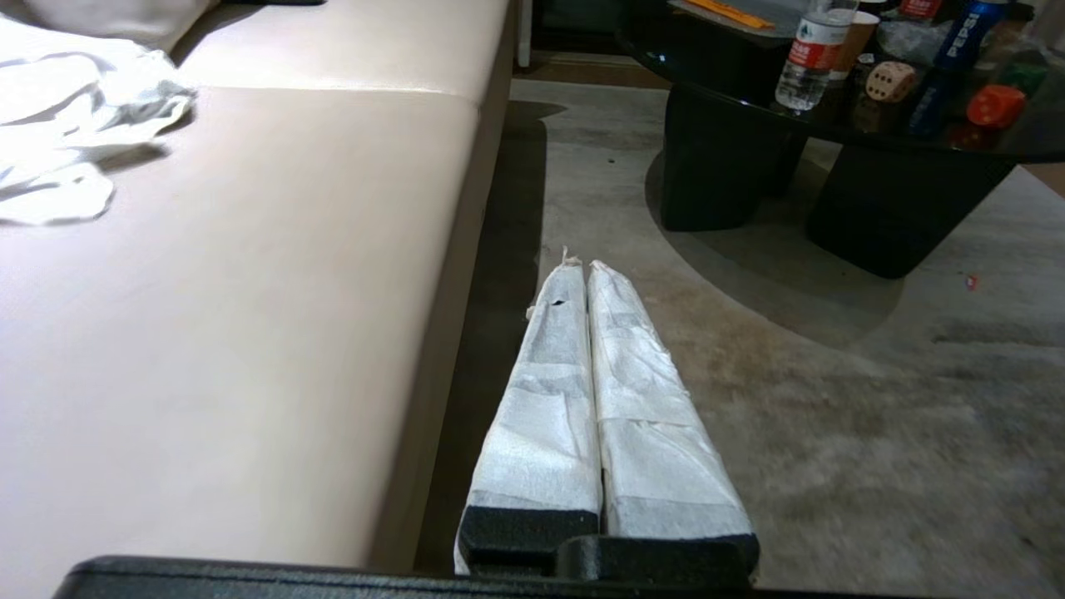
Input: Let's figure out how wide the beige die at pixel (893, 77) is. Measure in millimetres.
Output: 68mm
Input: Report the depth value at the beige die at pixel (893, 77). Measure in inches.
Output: 33.0in
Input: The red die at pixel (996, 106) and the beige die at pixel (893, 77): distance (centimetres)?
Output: 14.4cm
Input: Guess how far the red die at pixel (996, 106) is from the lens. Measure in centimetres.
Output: 78.6cm
